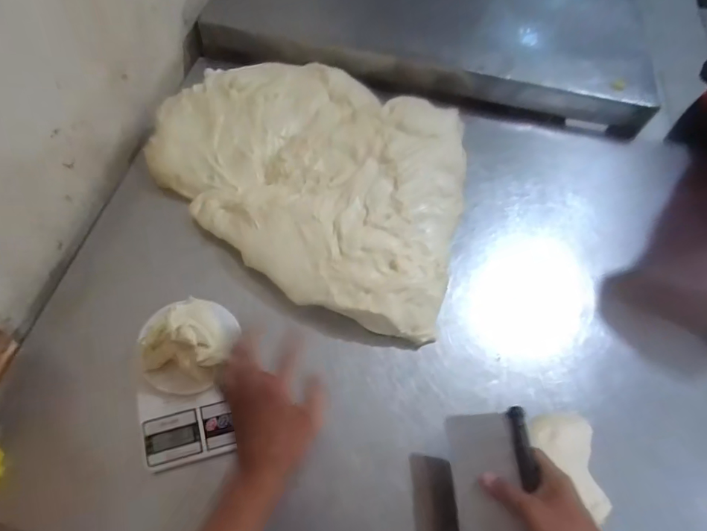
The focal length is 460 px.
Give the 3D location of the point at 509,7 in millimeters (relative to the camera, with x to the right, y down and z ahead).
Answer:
(344, -573, 1049)

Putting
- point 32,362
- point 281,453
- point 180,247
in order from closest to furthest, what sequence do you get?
point 281,453 → point 32,362 → point 180,247

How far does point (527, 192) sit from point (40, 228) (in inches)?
32.28

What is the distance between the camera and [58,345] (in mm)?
630

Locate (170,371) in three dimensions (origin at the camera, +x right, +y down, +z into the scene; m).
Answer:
(-0.239, 0.139, 0.583)

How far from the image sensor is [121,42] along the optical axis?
0.752 metres

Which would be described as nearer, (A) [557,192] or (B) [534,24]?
(A) [557,192]

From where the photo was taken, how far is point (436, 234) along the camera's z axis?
2.421ft

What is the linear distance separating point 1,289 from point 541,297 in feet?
2.639

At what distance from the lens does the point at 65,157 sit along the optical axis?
0.672m

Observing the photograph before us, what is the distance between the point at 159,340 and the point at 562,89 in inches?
33.41

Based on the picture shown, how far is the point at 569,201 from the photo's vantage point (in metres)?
0.886

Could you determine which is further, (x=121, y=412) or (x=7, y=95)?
(x=121, y=412)

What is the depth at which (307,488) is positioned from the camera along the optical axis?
562 millimetres

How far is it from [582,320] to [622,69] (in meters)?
0.540

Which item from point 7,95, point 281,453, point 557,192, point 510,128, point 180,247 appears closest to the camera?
point 281,453

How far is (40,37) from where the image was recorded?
0.581 m

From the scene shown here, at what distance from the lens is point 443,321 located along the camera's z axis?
71.4 centimetres

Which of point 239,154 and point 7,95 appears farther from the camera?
point 239,154

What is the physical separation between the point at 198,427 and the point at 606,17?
116.9 centimetres

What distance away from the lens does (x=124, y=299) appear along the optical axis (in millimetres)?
690

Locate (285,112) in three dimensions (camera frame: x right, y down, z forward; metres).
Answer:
(-0.124, -0.275, 0.821)

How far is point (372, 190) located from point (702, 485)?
59.9 cm
